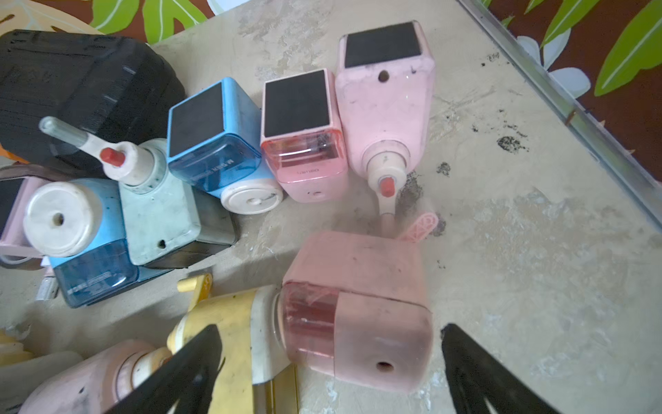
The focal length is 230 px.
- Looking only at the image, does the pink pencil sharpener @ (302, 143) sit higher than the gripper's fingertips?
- yes
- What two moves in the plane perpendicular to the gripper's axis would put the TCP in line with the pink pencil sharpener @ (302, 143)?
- left 18 mm, then up 56 mm
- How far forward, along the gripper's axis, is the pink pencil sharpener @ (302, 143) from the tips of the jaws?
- 83 mm
